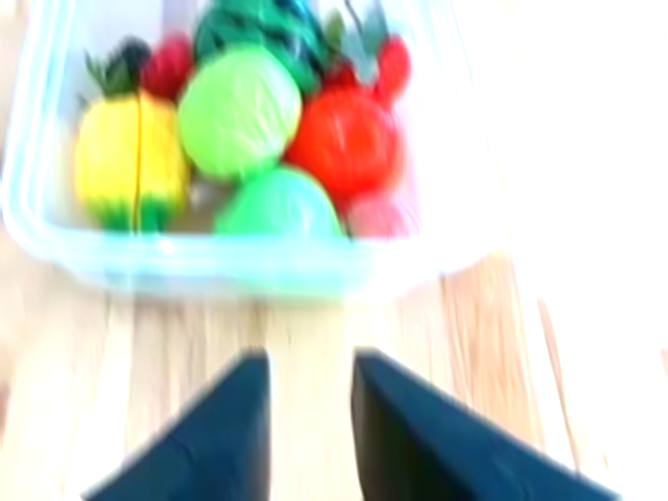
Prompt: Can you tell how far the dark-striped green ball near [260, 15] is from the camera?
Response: 27.8 cm

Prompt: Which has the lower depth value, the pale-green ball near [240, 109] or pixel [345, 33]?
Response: The pale-green ball near [240, 109]

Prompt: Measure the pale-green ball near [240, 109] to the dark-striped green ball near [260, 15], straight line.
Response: 5.9 cm

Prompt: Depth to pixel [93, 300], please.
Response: 26.3 cm

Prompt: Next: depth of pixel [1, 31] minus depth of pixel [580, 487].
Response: 26.5 cm

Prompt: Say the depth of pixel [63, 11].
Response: 26.7 cm

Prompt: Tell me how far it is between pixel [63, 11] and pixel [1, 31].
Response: 9.0 cm

